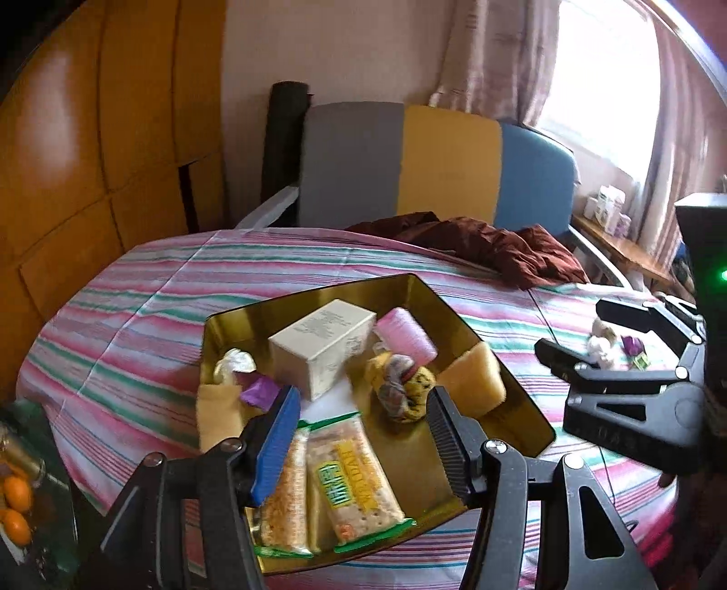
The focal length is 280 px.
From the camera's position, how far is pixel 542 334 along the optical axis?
366 mm

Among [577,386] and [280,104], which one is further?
[280,104]

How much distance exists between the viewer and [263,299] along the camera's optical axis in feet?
1.318

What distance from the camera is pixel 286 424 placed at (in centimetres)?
10.2

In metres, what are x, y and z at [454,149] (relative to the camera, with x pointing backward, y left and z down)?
(-0.843, -0.336, -0.610)

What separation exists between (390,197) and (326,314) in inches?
32.14

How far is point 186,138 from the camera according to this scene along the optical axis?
81.0 centimetres

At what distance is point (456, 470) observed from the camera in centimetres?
7.6

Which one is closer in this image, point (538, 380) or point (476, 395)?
point (476, 395)

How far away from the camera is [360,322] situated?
0.879ft

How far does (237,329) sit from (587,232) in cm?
144.7

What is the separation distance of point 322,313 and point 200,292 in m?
0.274

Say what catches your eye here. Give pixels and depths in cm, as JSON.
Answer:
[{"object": "grainy bar", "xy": [286, 504], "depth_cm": 15.4}, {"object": "grey-yellow-blue chair", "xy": [441, 168], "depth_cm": 87.7}, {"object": "purple wrapper", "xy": [259, 390], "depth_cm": 21.5}, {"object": "cracker pack", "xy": [352, 477], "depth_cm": 18.1}, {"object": "brown cloth", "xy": [495, 250], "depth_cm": 45.8}]

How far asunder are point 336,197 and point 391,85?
612 mm

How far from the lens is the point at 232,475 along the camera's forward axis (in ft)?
0.215

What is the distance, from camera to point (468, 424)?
89mm

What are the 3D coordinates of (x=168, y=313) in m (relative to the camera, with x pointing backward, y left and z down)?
(-0.366, 0.308, -0.006)

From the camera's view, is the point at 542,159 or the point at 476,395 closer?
the point at 476,395
